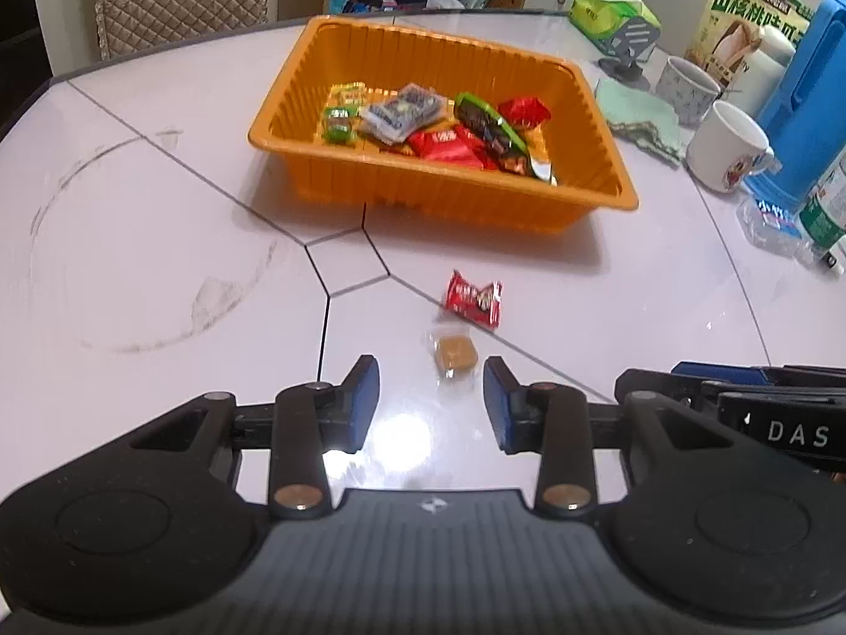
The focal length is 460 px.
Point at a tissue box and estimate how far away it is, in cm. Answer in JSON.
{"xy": [611, 10], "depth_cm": 61.3}
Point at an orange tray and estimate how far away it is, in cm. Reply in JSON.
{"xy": [537, 209], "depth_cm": 33.3}
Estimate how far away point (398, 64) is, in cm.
42.5
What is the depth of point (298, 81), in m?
0.335
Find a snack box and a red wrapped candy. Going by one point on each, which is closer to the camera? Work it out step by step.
Snack box: pixel (746, 19), depth: about 52.4 cm
Red wrapped candy: pixel (473, 299), depth: about 29.0 cm
Depths: 29.0 < 52.4
Closer: red wrapped candy
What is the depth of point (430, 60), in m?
0.424
